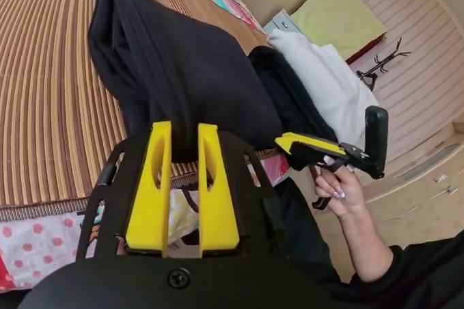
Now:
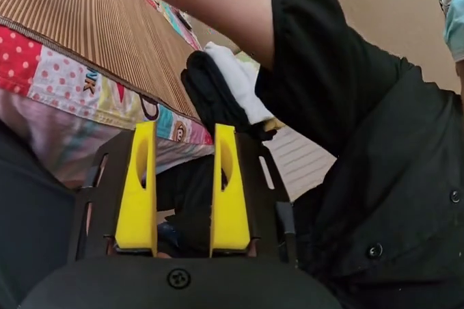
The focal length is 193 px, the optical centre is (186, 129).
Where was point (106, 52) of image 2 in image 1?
[109, 139]
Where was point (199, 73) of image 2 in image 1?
[269, 76]
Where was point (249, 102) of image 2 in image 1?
[340, 120]
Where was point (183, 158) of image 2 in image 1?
hidden
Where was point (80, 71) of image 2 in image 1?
[68, 224]
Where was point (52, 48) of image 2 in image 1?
[7, 218]
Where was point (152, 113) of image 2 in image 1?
hidden
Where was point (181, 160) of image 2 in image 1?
hidden
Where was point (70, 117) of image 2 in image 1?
hidden
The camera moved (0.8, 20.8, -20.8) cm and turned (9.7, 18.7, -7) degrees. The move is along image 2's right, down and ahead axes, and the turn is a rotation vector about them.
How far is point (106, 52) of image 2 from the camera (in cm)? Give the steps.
Same point in image 1: (109, 139)
Lens distortion: too large to triangulate
Depth by eye ≈ 39.9 cm
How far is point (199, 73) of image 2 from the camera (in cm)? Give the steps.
Same point in image 1: (269, 76)
Lens distortion: too large to triangulate
Depth by eye ≈ 82.1 cm
